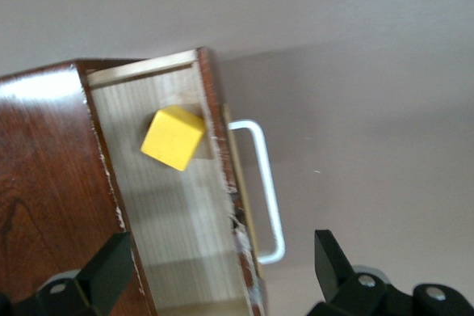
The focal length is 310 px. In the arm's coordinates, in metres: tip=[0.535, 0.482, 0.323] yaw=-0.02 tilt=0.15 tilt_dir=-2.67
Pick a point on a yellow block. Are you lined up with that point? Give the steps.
Yellow block: pixel (176, 130)
Spot straight below the gripper: (262, 123)
Gap right in the image ~ -0.072 m
Gap up in the image ~ 0.027 m (as if seen from straight overhead; perspective puts the point's pixel below the landing spot)
Image right, in the arm's axes = (cos(yaw), sin(yaw)) = (cos(-0.02), sin(-0.02)) = (1.000, -0.020)
Image up, in the arm's axes = (-sin(yaw), cos(yaw)) = (0.020, 1.000)
Move = gap right * image right + gap up * image up = -0.072 * (1.000, -0.020) + 0.027 * (0.020, 1.000) = (-0.071, 0.028) m
Target = tip + move = (0.535, 0.482) + (-0.071, 0.028) = (0.464, 0.510) m
Distance to move = sqrt((-0.071)**2 + 0.028**2) = 0.076 m
Lined up (within 0.02 m)? 0.076 >= 0.02, so no
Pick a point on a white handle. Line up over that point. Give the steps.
White handle: pixel (275, 226)
Spot straight below the gripper: (262, 123)
Gap right in the image ~ 0.022 m
Gap up in the image ~ -0.171 m
Image right, in the arm's axes = (cos(yaw), sin(yaw)) = (cos(-0.02), sin(-0.02)) = (1.000, -0.020)
Image up, in the arm's axes = (-sin(yaw), cos(yaw)) = (0.020, 1.000)
Move = gap right * image right + gap up * image up = 0.022 * (1.000, -0.020) + (-0.171) * (0.020, 1.000) = (0.019, -0.171) m
Target = tip + move = (0.535, 0.482) + (0.019, -0.171) = (0.554, 0.311) m
Distance to move = sqrt(0.019**2 + (-0.171)**2) = 0.172 m
Lined up before the move (within 0.02 m)? 0.172 >= 0.02, so no
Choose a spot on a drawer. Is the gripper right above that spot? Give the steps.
Drawer: pixel (70, 180)
Spot straight below the gripper: (262, 123)
Gap right in the image ~ -0.169 m
Gap up in the image ~ -0.017 m
Image right, in the arm's axes = (cos(yaw), sin(yaw)) = (cos(-0.02), sin(-0.02)) = (1.000, -0.020)
Image up, in the arm's axes = (-sin(yaw), cos(yaw)) = (0.020, 1.000)
Move = gap right * image right + gap up * image up = -0.169 * (1.000, -0.020) + (-0.017) * (0.020, 1.000) = (-0.169, -0.014) m
Target = tip + move = (0.535, 0.482) + (-0.169, -0.014) = (0.366, 0.468) m
Distance to move = sqrt((-0.169)**2 + (-0.014)**2) = 0.170 m
Lined up (within 0.02 m)? 0.170 >= 0.02, so no
